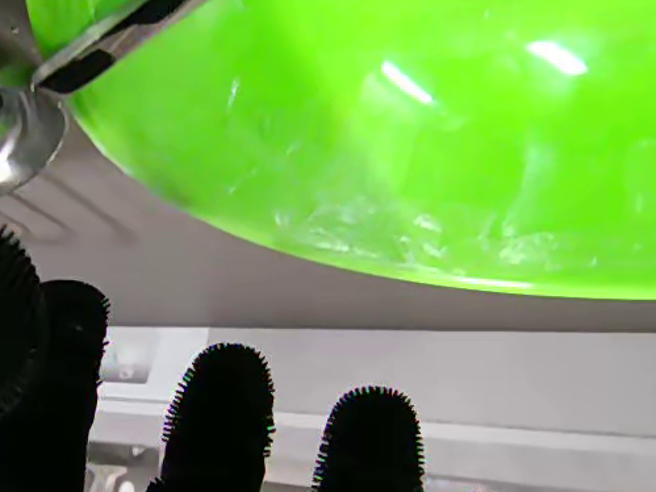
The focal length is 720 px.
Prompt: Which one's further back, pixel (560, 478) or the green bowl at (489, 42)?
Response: pixel (560, 478)

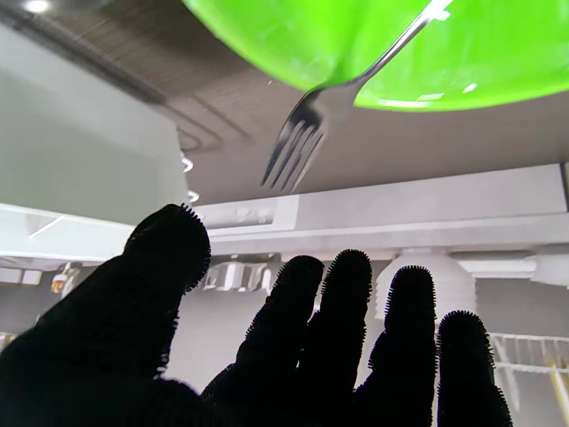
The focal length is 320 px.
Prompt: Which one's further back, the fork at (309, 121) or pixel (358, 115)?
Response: pixel (358, 115)

